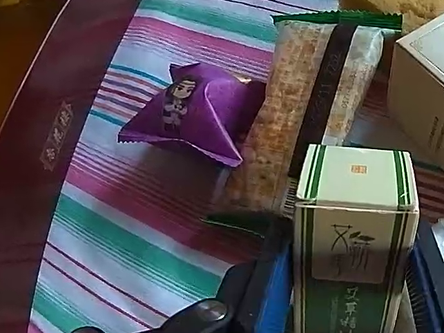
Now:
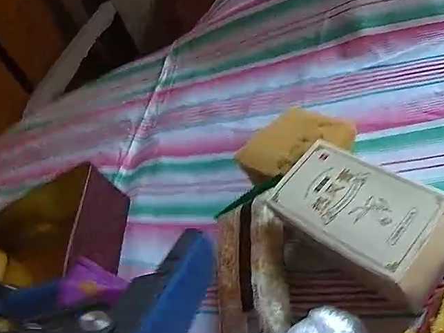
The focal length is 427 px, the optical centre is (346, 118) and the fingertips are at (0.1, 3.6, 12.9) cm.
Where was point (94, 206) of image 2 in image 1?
out of view
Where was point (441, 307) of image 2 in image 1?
out of view
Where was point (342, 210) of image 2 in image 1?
out of view
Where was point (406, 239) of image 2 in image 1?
out of view
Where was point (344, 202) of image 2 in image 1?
out of view
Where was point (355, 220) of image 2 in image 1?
out of view
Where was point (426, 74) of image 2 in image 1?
out of view
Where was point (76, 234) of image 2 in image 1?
[69, 4]
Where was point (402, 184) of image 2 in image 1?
out of view
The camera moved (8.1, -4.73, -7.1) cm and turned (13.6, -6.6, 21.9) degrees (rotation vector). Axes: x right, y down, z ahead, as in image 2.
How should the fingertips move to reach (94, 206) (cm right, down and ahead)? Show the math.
Match in image 1: out of view, so can't triangulate
Depth ≈ 29.5 cm
Right of the camera ≈ -20.3 cm
Down from the camera ≈ 7.1 cm
Offset = (right, down, depth) - fingertips = (-20.3, 7.1, 29.5) - (0.1, 3.6, 12.9) = (-20.4, 3.5, 16.6) cm
If I closed now, would that point be between the fingertips? no
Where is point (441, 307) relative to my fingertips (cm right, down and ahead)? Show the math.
Match in image 1: out of view, so can't triangulate
Depth ≈ 16.2 cm
Right of the camera ≈ 3.9 cm
Down from the camera ≈ 7.9 cm
Offset = (right, down, depth) - fingertips = (3.9, 7.9, 16.2) - (0.1, 3.6, 12.9) = (3.8, 4.3, 3.3) cm
If I closed now, would that point be between the fingertips? no
